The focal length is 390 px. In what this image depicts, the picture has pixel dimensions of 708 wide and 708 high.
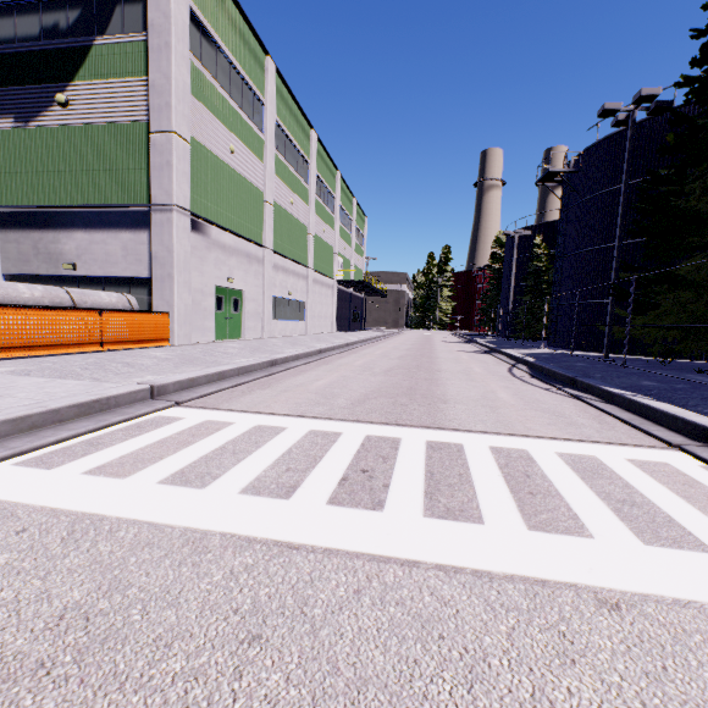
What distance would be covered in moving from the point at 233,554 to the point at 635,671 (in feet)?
6.38

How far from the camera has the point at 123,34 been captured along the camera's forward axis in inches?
568

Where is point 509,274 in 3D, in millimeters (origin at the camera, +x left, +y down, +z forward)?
(-18176, -9269, 45530)

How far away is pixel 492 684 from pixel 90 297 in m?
14.7

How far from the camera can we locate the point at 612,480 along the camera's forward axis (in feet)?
11.5

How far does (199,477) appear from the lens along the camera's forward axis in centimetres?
324

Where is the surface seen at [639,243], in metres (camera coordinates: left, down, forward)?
(-14.96, -5.77, 20.42)

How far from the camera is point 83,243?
15405 mm

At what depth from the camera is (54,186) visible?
1546 centimetres

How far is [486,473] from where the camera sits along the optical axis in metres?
3.58

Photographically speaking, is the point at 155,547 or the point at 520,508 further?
the point at 520,508

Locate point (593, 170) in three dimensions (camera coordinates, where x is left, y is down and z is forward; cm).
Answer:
(-1417, -1081, 2314)

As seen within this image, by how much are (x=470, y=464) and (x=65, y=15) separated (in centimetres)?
2115

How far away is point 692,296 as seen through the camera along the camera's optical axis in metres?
13.3

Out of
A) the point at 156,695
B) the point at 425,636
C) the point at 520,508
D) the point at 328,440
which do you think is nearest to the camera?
the point at 156,695

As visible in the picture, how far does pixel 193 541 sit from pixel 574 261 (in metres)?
27.6

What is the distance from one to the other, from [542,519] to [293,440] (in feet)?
8.52

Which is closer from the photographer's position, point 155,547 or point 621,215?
point 155,547

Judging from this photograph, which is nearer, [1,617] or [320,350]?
[1,617]

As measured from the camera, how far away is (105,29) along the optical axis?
14.7m

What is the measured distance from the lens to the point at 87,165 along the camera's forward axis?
1511 cm

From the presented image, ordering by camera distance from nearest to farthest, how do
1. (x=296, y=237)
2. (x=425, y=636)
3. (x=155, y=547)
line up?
(x=425, y=636) < (x=155, y=547) < (x=296, y=237)

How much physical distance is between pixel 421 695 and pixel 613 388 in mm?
7482
